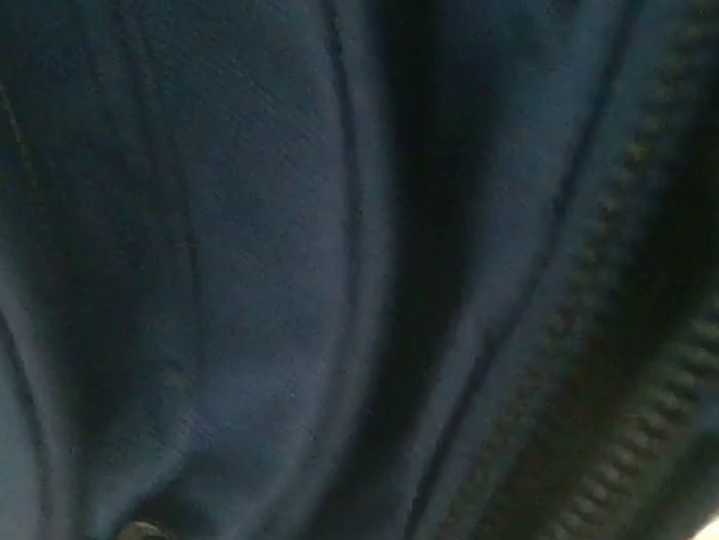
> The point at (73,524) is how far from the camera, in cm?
10.2cm
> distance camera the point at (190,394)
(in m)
0.100m
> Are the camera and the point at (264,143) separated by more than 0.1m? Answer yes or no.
no
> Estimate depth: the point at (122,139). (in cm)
8.8cm
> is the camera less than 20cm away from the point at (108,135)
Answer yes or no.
yes
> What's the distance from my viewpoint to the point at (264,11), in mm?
80mm
